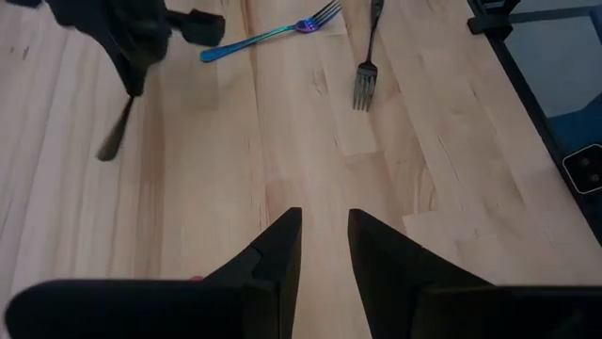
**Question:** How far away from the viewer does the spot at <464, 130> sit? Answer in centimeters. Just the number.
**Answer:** 37.0

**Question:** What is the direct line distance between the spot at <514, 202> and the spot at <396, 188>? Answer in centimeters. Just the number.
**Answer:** 13.1

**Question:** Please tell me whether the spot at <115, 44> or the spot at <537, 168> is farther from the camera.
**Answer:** spot at <537, 168>

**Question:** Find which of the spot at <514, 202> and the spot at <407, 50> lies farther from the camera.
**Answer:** spot at <407, 50>

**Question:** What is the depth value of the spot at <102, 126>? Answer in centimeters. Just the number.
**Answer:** 36.6

